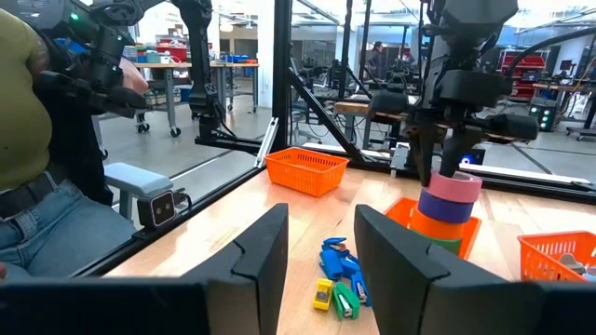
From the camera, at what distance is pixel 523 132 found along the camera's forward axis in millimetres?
337

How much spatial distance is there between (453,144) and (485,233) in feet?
0.739

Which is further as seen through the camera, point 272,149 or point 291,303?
point 272,149

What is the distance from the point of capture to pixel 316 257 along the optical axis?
1.328 ft

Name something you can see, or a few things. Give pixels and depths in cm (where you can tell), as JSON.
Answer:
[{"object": "purple roll", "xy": [442, 205], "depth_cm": 33.9}, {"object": "person", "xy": [28, 140]}]

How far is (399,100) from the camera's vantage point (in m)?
0.350

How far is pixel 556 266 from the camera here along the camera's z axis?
13.42 inches

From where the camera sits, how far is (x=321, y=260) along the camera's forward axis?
39.9 cm

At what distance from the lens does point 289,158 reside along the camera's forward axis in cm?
72.9

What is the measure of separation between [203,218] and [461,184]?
15.00 inches

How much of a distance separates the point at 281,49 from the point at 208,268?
0.759m

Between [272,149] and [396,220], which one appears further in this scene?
[272,149]

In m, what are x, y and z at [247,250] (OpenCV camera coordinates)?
(-0.012, 0.019, 0.069)

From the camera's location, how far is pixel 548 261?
347 mm

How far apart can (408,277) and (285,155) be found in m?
0.658

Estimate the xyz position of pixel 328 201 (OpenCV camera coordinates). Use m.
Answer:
(0.057, 0.062, 0.575)

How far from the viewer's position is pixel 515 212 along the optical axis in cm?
55.3

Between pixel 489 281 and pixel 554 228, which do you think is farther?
pixel 554 228
